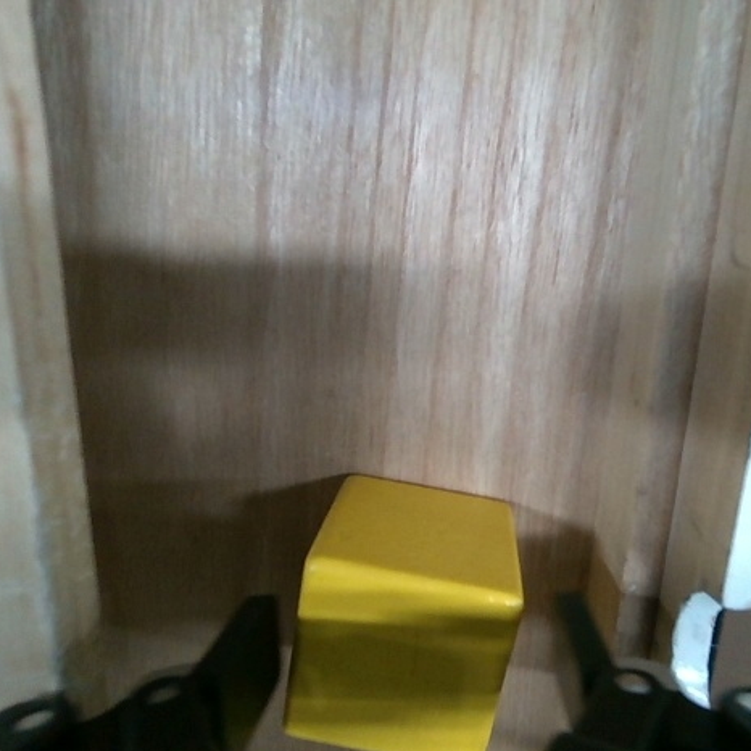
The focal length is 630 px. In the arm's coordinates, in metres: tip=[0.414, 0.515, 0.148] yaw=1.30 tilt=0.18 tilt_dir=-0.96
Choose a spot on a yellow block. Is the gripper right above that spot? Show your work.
Yellow block: at (411, 600)
Where the gripper would land: (415, 616)
Error right in the picture ≈ 0.004 m
Error up in the picture ≈ 0.021 m
Picture right, in the arm's axes = (cos(yaw), sin(yaw)) = (cos(1.30), sin(1.30)) = (0.267, 0.964)
Picture up, in the arm's axes = (-sin(yaw), cos(yaw)) = (-0.964, 0.267)
Move = error right × picture right + error up × picture up = 0.004 × (0.267, 0.964) + 0.021 × (-0.964, 0.267) = (-0.019, 0.009) m
Goal = tip + move = (0.414, 0.515) + (-0.019, 0.009) = (0.395, 0.524) m
Distance to move = √((-0.019)² + 0.009²) = 0.021 m
Lined up (within 0.02 m)? 0.021 ≥ 0.02, so no
